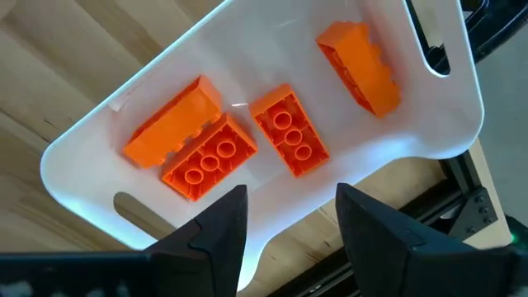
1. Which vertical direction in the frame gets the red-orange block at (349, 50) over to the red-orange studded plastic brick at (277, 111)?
Down
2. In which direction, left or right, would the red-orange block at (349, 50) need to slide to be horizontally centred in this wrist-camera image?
Left
